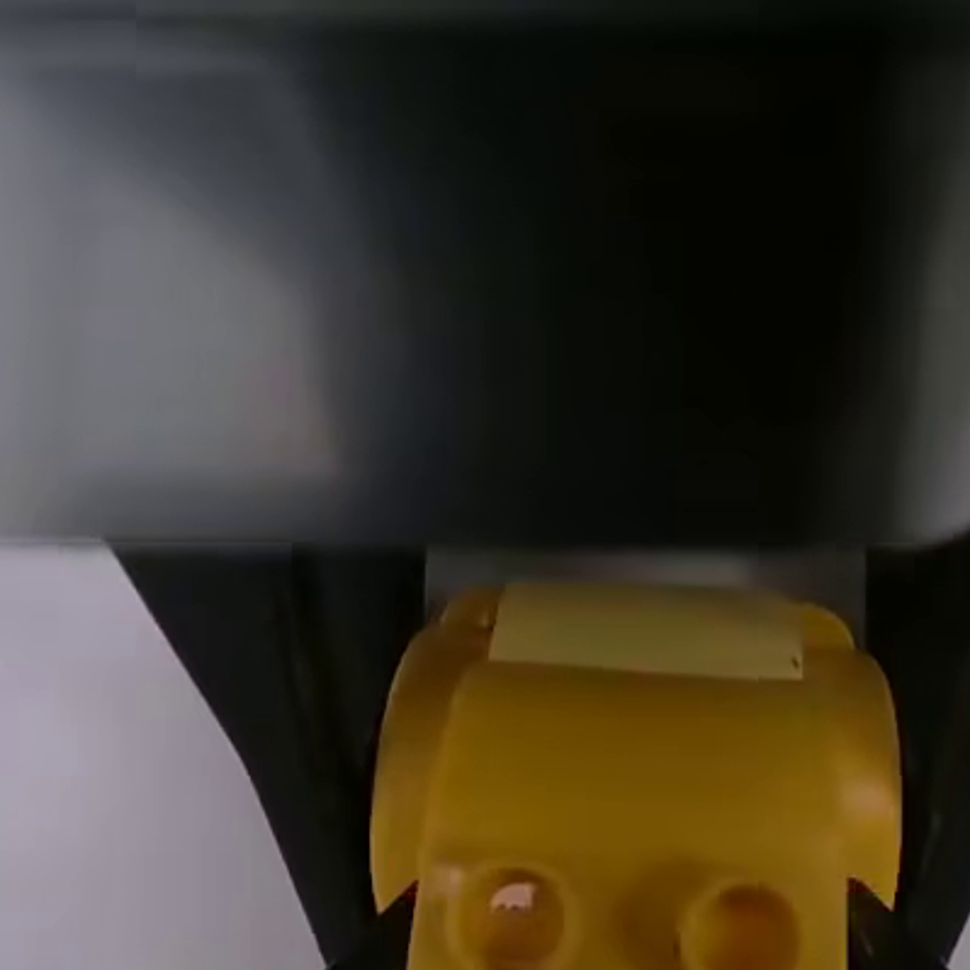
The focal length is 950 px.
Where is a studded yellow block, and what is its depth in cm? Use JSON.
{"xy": [633, 825], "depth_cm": 7.4}
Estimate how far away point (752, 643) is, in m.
0.092
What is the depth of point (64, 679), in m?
0.136
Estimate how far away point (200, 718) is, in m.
0.135
